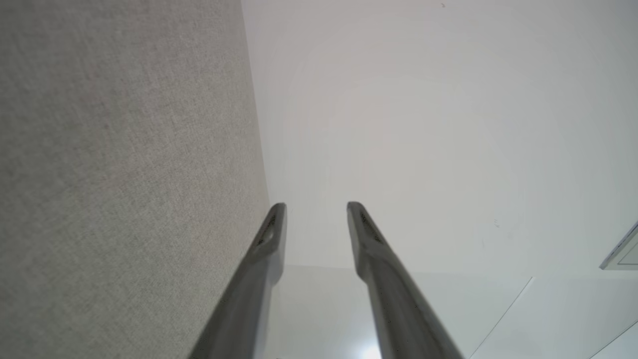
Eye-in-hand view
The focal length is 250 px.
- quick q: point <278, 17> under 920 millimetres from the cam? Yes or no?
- yes
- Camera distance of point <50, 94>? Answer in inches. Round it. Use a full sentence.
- Point <50, 94> appears at a camera distance of 4 inches.
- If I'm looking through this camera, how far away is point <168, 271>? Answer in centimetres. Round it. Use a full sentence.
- Point <168, 271> has a depth from the camera of 18 centimetres.
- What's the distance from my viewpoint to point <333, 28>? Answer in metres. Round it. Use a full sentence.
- The depth of point <333, 28> is 0.46 metres.
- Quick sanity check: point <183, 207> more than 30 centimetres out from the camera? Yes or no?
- no
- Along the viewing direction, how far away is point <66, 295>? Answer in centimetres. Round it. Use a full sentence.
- From where the picture was taken, point <66, 295> is about 12 centimetres away.
